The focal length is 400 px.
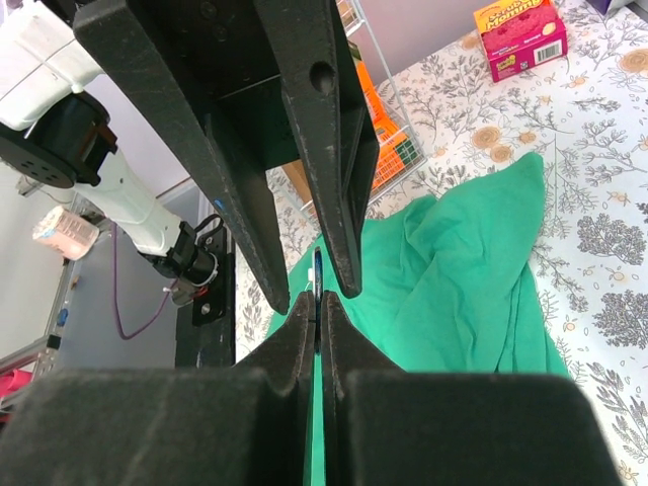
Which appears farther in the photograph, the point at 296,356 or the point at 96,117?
the point at 96,117

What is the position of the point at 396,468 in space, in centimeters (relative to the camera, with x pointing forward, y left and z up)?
(3.0, -0.5, -1.7)

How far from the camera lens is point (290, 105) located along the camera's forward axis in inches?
4.99

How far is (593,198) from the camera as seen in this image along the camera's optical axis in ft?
1.50

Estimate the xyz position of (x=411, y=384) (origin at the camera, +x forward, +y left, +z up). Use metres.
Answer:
(0.034, -0.007, -0.012)

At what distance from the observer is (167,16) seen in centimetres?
12.0

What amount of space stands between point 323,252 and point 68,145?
0.34 meters

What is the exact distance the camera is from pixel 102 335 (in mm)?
825

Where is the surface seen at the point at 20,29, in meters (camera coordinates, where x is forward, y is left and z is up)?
(0.272, 0.210, 0.150)

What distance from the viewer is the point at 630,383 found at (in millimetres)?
364

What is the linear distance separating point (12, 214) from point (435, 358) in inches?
42.32

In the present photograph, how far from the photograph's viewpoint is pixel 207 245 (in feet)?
2.54

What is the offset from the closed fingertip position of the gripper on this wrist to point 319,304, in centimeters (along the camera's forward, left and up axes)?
(-2.0, 0.0, 0.1)

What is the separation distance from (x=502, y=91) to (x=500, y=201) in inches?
8.37

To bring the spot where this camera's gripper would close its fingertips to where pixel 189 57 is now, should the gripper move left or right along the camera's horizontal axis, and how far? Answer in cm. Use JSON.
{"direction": "left", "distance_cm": 4.4}

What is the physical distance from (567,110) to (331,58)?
21.11 inches

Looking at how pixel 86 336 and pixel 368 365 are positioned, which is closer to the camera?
pixel 368 365

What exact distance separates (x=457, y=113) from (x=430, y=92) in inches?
3.07

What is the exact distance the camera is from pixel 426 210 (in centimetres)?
54.6

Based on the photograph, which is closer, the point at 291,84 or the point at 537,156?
the point at 291,84

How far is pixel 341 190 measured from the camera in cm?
14.2

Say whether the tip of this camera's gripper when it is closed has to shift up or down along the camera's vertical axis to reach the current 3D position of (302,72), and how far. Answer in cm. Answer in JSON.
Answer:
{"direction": "up", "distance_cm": 7.3}

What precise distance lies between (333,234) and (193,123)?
60 mm

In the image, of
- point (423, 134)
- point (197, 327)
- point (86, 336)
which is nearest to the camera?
point (423, 134)

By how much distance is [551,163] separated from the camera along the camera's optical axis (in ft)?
1.65

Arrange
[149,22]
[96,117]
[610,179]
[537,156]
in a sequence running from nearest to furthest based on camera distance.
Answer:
[149,22], [96,117], [610,179], [537,156]

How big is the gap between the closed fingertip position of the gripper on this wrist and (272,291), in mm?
20
